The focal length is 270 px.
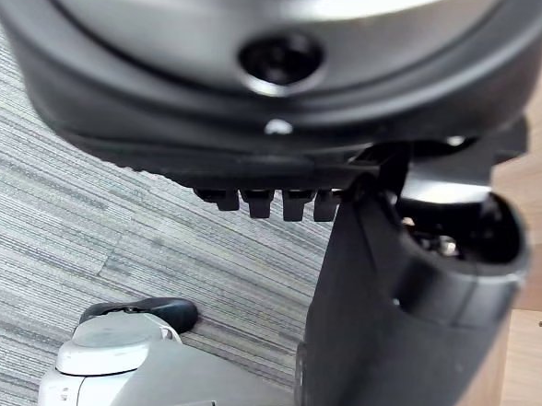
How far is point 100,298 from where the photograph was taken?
0.482 meters

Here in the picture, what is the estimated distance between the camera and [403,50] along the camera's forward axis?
0.133ft

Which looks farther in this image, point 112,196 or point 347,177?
point 112,196

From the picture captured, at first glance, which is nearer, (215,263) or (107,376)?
(107,376)

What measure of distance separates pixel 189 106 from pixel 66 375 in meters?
0.265

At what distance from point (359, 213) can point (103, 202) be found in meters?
0.548

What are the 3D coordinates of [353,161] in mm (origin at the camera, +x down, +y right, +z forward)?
(-9, 19, 64)

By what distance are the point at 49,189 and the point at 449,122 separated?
599 mm

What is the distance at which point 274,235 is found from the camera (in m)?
0.592

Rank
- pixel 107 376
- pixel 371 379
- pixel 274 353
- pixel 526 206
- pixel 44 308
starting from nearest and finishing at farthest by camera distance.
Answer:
pixel 371 379
pixel 107 376
pixel 526 206
pixel 44 308
pixel 274 353

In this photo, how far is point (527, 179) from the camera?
34.3 centimetres

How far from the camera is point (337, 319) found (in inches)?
2.43

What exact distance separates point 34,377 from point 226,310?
0.322 meters

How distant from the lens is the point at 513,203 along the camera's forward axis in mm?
388

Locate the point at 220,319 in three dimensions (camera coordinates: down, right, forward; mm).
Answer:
(233, -100, 532)

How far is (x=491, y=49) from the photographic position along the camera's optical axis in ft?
0.124

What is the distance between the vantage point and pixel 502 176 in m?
0.363

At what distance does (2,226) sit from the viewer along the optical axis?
458mm

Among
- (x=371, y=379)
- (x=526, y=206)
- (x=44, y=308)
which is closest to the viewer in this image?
(x=371, y=379)

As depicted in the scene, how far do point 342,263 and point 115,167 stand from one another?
0.553 meters

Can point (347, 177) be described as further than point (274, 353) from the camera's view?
No

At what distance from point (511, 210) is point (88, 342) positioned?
31.1cm

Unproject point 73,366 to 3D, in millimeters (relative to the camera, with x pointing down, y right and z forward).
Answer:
(130, -156, 212)
